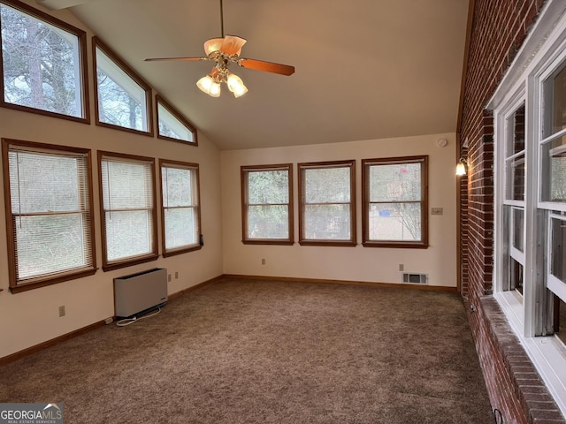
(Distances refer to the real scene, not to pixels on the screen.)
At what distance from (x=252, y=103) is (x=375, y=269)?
334 cm

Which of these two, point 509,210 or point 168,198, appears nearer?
point 509,210

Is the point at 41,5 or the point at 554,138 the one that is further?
the point at 41,5

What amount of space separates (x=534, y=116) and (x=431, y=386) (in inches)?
84.8

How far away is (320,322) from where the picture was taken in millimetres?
4297

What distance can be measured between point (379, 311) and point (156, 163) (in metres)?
3.77

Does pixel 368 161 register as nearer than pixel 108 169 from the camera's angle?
No

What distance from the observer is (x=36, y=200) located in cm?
367

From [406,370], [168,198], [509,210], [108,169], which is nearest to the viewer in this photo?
[509,210]

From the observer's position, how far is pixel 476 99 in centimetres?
312

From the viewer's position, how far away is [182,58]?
3.01 meters

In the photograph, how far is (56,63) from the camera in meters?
3.90

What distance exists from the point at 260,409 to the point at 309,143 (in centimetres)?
458

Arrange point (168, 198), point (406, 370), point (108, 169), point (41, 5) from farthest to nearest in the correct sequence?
1. point (168, 198)
2. point (108, 169)
3. point (41, 5)
4. point (406, 370)

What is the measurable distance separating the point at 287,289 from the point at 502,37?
4.73 metres

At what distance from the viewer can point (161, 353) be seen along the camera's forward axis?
3518 millimetres

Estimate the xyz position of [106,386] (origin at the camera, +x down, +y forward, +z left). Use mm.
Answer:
(1428, 2918, 1443)

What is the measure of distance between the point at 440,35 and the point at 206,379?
3990mm

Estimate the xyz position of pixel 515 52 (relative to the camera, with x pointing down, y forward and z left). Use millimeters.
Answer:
(-740, 1653, -1076)

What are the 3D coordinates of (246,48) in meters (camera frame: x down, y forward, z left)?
(-1.91, 4.16, 0.43)

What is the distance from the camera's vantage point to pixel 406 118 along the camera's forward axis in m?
5.28

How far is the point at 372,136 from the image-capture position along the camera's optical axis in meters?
5.83

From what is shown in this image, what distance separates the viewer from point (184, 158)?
5.84 metres
